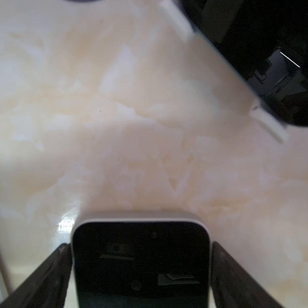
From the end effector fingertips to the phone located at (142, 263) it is 0.007 metres.
